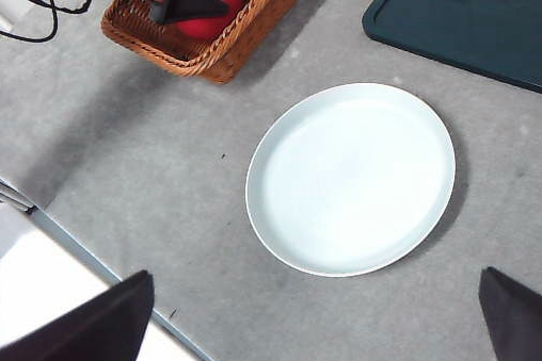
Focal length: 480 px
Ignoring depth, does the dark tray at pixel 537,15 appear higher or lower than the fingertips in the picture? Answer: higher
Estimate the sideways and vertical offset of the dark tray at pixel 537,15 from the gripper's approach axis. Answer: 20.1 cm to the right and 4.3 cm up
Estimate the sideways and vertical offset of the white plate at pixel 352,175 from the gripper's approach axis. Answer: 3.2 cm to the right and 8.8 cm down
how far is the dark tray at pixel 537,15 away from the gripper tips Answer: 41.2 cm
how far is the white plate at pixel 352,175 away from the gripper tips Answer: 30.7 cm
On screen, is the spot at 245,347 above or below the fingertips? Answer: below
